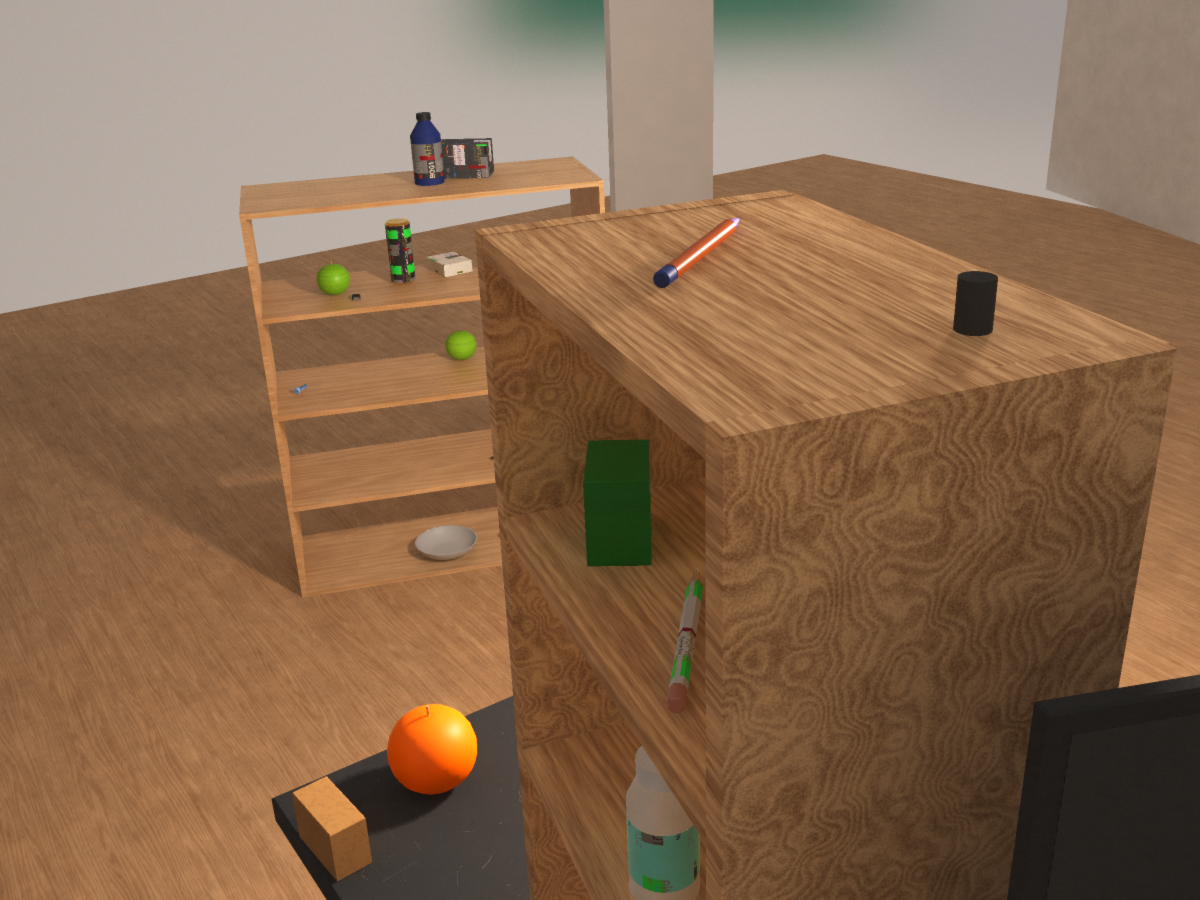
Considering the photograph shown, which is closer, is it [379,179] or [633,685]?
[633,685]

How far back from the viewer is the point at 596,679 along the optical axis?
84.8cm

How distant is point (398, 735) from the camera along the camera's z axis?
108.2 cm

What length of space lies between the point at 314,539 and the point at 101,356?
5.772 feet

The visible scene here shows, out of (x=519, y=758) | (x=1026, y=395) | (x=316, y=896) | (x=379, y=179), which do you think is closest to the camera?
(x=1026, y=395)

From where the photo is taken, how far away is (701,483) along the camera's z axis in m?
0.807

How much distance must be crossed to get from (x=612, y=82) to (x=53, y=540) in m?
2.160

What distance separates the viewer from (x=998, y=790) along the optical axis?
1.820ft

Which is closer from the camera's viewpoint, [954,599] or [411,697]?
[954,599]

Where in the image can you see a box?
(332, 828)

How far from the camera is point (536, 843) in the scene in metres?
0.887

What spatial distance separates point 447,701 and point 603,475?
1.721 metres

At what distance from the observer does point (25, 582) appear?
2802 millimetres

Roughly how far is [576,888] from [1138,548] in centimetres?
55.0

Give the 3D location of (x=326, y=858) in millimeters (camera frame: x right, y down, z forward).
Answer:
(-230, 344, 1016)

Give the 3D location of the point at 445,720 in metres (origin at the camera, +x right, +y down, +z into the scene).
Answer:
(-0.139, 0.244, 1.086)

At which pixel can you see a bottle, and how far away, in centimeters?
[659, 839], 68.6 centimeters

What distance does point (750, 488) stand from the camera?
438mm

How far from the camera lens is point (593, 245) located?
66.7 cm
